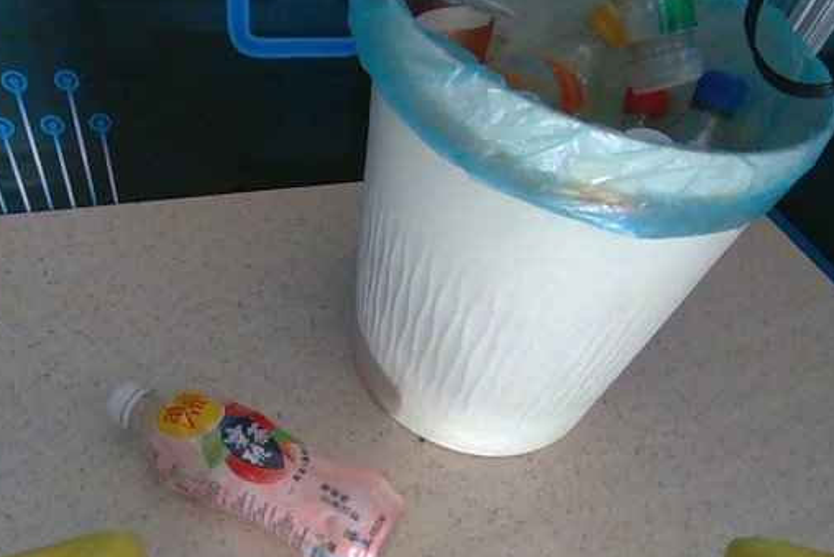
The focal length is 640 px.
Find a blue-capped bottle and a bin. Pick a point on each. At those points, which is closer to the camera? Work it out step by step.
Blue-capped bottle: pixel (719, 94), depth ~ 37.6 cm
Bin: pixel (532, 239), depth ~ 31.5 cm
Compare the depths: 31.5 < 37.6
Answer: bin
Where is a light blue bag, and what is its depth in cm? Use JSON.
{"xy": [580, 171], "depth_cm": 28.0}
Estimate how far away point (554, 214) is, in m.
0.296
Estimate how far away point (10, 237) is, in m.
0.553
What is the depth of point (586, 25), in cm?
42.8
